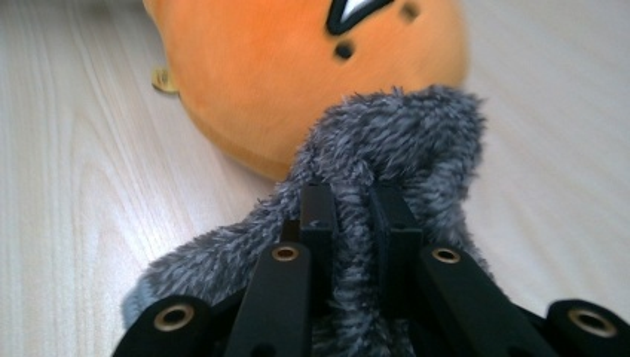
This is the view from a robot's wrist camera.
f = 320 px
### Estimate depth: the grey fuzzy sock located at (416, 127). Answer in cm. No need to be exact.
8 cm

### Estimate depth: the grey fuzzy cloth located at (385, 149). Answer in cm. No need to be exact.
9 cm

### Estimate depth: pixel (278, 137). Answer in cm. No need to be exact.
12 cm

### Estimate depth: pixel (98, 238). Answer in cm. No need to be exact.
15 cm

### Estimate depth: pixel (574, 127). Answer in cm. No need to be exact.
20 cm

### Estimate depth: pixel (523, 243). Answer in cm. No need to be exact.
16 cm

